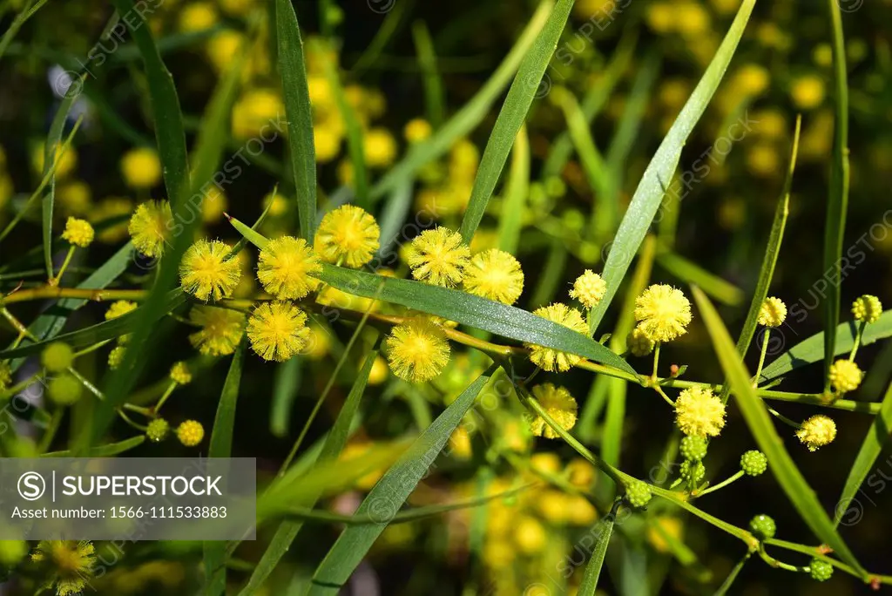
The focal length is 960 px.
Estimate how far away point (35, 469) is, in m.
0.15
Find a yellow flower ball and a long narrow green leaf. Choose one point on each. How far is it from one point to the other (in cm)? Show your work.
Yellow flower ball: at (551, 353), depth ≈ 13.6 cm
Long narrow green leaf: at (470, 312), depth ≈ 13.3 cm
Offset in the image plane ≈ 1.3 cm
Depth offset = 13.6 − 13.3 = 0.3 cm
Total distance = √(offset in the image plane² + depth offset²) = √(1.3² + 0.3²) = 1.3 cm
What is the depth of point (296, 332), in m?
0.14
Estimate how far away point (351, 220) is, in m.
0.15
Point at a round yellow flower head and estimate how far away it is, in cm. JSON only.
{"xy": [416, 349], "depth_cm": 14.1}
